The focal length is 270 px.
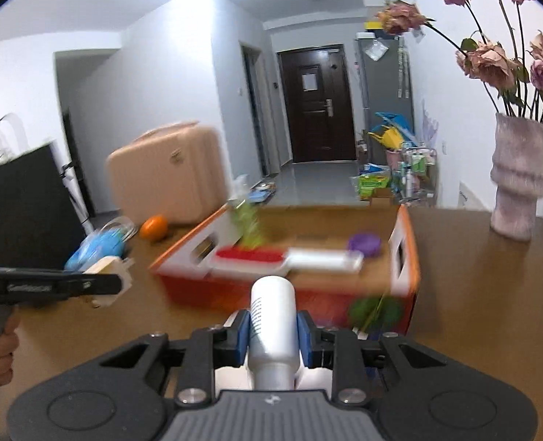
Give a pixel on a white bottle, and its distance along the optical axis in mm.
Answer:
(273, 317), 124 mm

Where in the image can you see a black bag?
(25, 201)

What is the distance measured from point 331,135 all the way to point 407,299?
15.410 ft

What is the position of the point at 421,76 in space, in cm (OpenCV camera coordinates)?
(128.4, -130.0, 186.6)

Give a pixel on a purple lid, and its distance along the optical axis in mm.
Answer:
[364, 244], 410 mm

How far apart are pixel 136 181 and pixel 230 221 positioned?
312mm

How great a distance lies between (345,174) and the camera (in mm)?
3809

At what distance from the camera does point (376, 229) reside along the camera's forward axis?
0.44 m

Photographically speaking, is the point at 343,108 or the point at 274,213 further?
the point at 343,108

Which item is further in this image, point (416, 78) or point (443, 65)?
point (416, 78)

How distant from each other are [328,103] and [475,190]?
3809mm

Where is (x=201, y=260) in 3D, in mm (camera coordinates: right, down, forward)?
(-114, 65, 430)

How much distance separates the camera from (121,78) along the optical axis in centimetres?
283.6

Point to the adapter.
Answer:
[125,277]

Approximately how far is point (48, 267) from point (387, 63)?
10.268 ft

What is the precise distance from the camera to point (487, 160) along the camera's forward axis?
87.2 centimetres

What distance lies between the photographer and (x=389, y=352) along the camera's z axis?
71 mm

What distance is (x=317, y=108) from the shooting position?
14.550ft

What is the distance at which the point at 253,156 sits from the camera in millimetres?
3569

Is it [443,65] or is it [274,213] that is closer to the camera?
[274,213]

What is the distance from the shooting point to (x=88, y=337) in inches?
12.42
